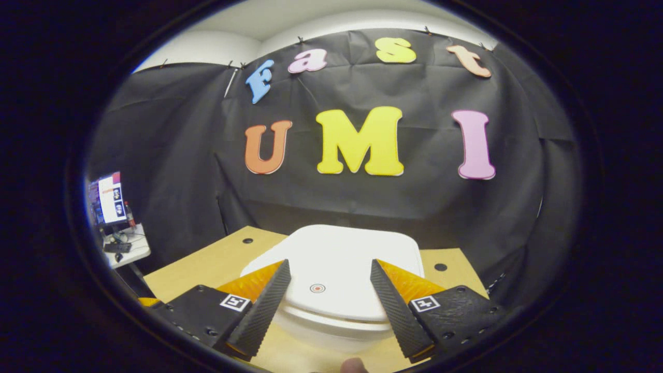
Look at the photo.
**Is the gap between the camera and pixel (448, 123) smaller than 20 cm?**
nope

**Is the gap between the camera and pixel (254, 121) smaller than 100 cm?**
yep

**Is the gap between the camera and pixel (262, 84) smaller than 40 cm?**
nope

